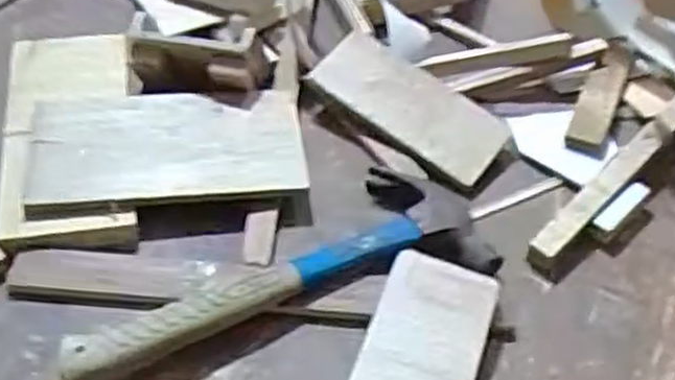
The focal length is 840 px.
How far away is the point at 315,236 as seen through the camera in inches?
23.62

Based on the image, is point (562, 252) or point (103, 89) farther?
point (103, 89)

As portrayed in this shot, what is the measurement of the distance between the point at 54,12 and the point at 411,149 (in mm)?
359

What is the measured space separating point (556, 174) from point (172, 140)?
29.2cm

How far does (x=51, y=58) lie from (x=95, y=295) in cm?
23.2

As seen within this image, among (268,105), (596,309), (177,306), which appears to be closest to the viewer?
(177,306)

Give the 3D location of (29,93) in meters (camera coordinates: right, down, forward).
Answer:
(-0.236, -0.074, 0.635)

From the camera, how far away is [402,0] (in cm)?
75.0

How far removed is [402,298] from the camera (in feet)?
1.751

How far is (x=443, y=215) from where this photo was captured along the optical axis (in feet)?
1.938

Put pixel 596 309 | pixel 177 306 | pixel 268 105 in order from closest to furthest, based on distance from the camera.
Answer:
pixel 177 306 < pixel 596 309 < pixel 268 105

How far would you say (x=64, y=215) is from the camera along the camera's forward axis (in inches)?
22.03

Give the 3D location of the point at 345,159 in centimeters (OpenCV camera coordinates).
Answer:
(0.6, -2.4, 64.3)

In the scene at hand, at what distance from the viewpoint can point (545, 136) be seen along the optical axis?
661 millimetres

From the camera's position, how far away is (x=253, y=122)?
0.625 metres

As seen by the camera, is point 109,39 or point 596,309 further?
point 109,39

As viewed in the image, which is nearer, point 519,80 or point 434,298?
point 434,298

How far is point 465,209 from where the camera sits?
0.604 meters

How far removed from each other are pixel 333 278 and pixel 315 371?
0.062 meters

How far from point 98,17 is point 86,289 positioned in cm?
30.1

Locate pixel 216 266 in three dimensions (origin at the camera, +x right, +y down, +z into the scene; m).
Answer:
(-0.080, 0.051, 0.557)

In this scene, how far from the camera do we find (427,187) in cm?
60.5

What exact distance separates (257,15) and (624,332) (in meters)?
0.391
